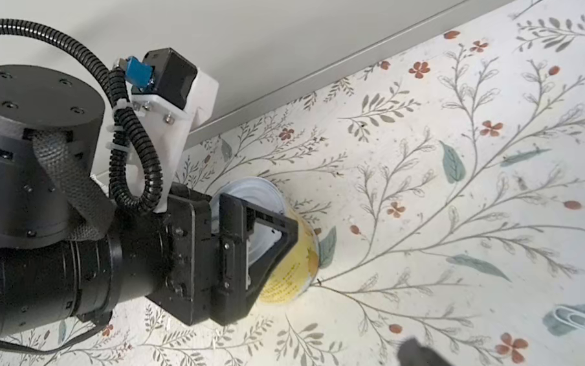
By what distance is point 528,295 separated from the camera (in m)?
0.307

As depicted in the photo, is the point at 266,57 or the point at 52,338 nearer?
the point at 266,57

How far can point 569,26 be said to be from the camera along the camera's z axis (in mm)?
371

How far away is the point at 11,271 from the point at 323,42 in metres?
0.310

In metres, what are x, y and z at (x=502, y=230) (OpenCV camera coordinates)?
(0.129, 0.025, 0.328)

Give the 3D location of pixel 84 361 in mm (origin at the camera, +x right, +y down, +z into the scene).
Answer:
(-205, 163, 416)

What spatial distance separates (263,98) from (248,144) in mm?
48

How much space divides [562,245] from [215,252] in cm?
20.9

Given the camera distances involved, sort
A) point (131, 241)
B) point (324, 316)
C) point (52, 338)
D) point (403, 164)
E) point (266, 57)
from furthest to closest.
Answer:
point (52, 338), point (266, 57), point (403, 164), point (324, 316), point (131, 241)

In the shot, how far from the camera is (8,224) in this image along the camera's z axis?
0.163m

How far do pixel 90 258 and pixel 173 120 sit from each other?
0.295ft

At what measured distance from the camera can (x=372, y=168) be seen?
0.385 m

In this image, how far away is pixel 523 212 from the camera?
32.8 centimetres

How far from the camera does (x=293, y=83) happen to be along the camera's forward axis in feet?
1.424

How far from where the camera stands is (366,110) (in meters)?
0.411

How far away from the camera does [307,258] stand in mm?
347

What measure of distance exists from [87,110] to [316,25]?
0.834 ft

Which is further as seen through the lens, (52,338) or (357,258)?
(52,338)

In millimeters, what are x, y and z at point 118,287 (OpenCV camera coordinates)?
(-94, 53, 229)

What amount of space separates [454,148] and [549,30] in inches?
4.43

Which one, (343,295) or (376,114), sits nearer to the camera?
(343,295)

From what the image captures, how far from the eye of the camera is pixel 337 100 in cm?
43.0

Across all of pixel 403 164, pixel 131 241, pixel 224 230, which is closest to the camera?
pixel 131 241
